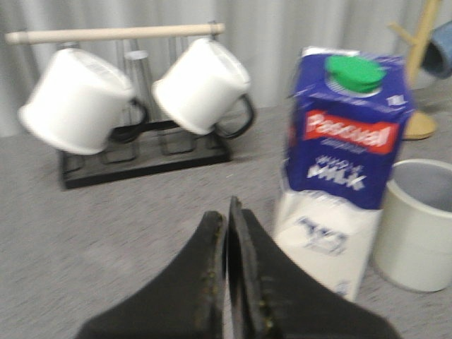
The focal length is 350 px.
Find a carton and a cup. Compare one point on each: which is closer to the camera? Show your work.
Carton: at (346, 170), depth ≈ 24.0 cm
Cup: at (420, 226), depth ≈ 28.0 cm
Depths: 24.0 < 28.0
Closer to the camera: carton
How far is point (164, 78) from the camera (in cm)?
43.4
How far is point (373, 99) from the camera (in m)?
0.218
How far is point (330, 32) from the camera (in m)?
0.623
